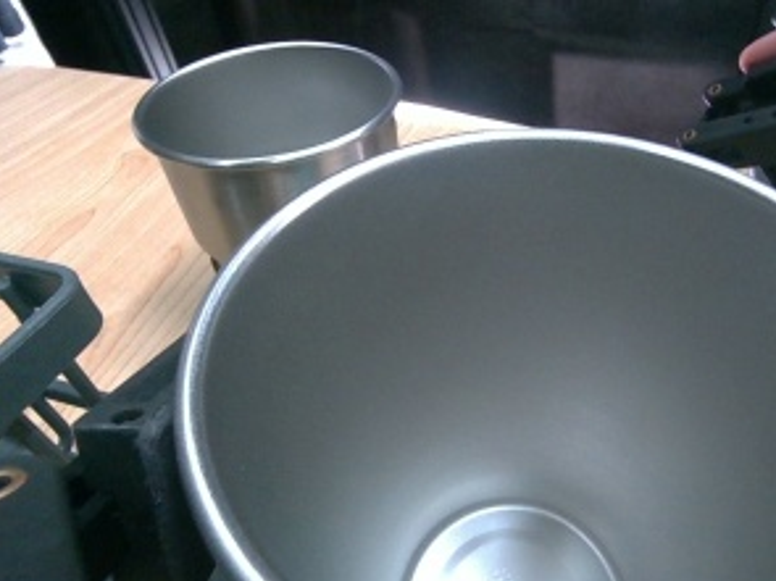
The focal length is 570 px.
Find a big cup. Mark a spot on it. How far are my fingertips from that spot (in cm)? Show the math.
Where the fingertips would meet: at (522, 348), depth ~ 11.2 cm
Big cup: at (266, 114), depth ~ 19.4 cm
Forward = object depth - fingertip depth = 19.4 - 11.2 = 8.2 cm
Right of the fingertips ~ -8.0 cm
Down from the fingertips ~ -7.5 cm
Straight-line distance = sqrt(forward**2 + right**2 + down**2) = sqrt(8.2**2 + (-8.0)**2 + (-7.5)**2) = 13.7 cm
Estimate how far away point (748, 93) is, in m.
0.217
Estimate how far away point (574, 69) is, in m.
1.027
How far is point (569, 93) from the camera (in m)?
1.061
